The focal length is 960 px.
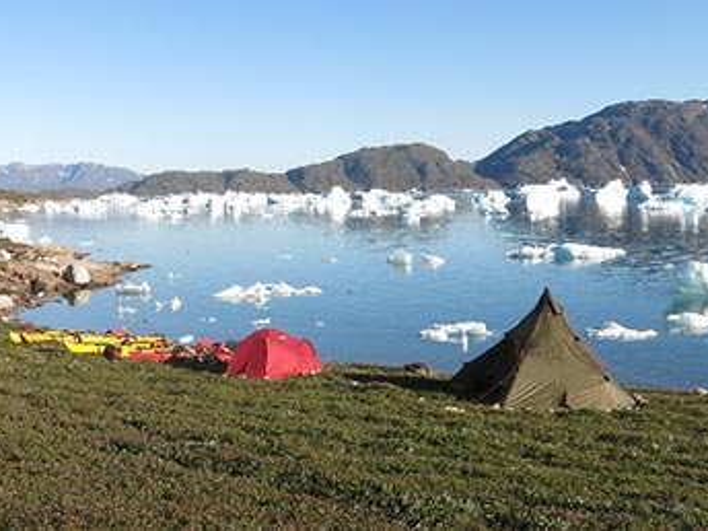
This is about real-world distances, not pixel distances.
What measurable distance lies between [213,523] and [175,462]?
3.69m

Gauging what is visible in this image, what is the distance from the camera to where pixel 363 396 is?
2438 centimetres

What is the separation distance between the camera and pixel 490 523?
42.7ft

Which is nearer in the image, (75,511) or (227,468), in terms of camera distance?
(75,511)

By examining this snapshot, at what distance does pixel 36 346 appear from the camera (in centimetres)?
3237

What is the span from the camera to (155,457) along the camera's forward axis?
15622 millimetres

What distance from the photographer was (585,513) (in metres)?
13.6

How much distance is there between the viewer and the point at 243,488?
13931 millimetres

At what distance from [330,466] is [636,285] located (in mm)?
56419

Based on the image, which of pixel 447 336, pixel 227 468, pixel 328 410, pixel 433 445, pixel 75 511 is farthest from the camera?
pixel 447 336

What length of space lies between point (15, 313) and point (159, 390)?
37.1 meters

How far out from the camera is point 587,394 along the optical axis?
24537 millimetres

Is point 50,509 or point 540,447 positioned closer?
point 50,509

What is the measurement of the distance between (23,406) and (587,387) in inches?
537

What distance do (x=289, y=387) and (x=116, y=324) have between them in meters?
32.4

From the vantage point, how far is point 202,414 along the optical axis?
20212 millimetres

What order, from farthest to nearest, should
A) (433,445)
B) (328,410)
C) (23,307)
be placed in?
(23,307), (328,410), (433,445)

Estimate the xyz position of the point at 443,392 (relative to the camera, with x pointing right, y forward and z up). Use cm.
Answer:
(237, 2604, -338)

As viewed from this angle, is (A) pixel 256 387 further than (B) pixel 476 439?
Yes

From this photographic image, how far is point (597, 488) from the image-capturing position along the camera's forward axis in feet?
50.3

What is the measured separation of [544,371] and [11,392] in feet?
43.0

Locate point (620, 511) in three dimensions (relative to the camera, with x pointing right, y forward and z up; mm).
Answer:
(3740, 13960, -3472)

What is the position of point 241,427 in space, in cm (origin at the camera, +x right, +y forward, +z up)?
(-222, 1896, -320)
